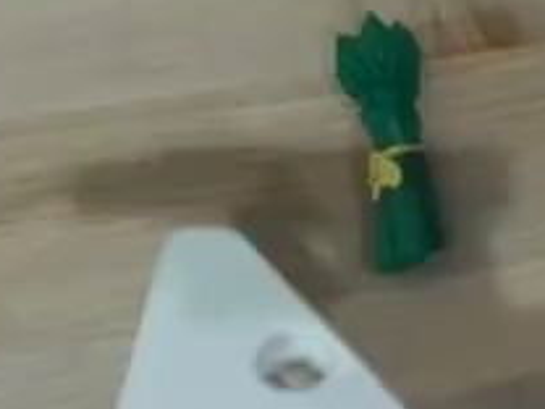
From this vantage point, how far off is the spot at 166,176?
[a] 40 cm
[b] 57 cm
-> [a] 40 cm
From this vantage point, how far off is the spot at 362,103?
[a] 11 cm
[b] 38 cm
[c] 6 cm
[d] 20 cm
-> [b] 38 cm
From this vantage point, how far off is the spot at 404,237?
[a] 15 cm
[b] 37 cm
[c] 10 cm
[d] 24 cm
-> [b] 37 cm
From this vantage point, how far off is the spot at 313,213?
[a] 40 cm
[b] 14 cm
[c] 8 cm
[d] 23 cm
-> [a] 40 cm
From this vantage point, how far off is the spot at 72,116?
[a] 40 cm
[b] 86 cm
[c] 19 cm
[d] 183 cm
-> [a] 40 cm
